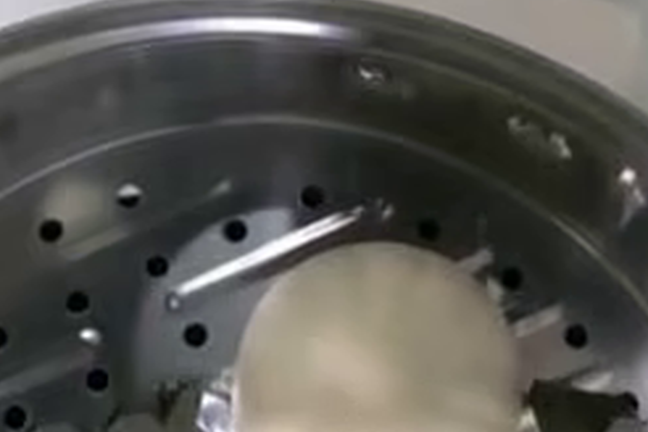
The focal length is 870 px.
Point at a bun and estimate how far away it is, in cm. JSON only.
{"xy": [367, 372], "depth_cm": 20.7}
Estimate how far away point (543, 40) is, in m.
0.212
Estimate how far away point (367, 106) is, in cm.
23.9
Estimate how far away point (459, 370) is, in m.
0.221
